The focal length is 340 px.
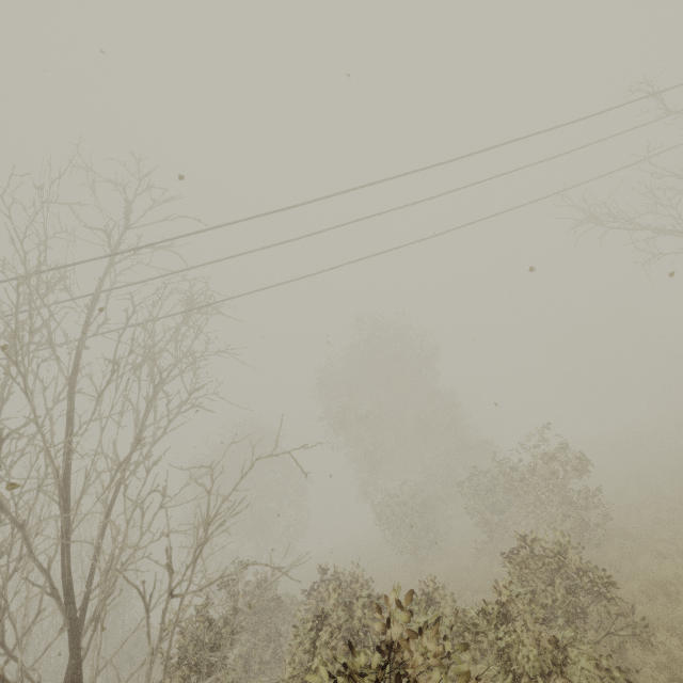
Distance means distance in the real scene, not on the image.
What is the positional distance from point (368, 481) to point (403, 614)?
80.8ft

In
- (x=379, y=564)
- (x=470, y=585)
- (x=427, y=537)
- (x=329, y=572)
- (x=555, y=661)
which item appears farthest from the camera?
(x=329, y=572)

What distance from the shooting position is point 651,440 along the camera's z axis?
2466 cm

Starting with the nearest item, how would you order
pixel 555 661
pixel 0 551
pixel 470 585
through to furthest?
pixel 555 661, pixel 0 551, pixel 470 585

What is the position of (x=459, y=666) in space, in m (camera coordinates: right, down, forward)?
(1.14, 3.15, 3.31)

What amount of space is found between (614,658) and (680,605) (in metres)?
2.50

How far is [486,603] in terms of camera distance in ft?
17.8

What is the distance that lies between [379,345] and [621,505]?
19069mm

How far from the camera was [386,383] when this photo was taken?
98.8 ft

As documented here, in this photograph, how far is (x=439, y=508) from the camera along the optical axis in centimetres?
2380

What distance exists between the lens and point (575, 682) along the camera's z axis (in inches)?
175

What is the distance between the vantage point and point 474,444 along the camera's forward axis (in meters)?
24.6

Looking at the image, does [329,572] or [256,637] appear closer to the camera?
[256,637]

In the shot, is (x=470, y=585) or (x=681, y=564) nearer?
(x=681, y=564)

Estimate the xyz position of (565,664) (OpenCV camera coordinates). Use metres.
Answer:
(3.06, 4.42, 4.67)

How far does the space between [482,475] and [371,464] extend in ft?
32.2

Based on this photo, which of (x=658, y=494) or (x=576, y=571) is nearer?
(x=576, y=571)

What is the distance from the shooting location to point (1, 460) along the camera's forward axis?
5.62m

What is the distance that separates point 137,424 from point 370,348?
2294cm

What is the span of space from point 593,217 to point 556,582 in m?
12.8

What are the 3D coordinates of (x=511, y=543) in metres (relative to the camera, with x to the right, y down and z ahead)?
(7.73, 9.19, 15.52)
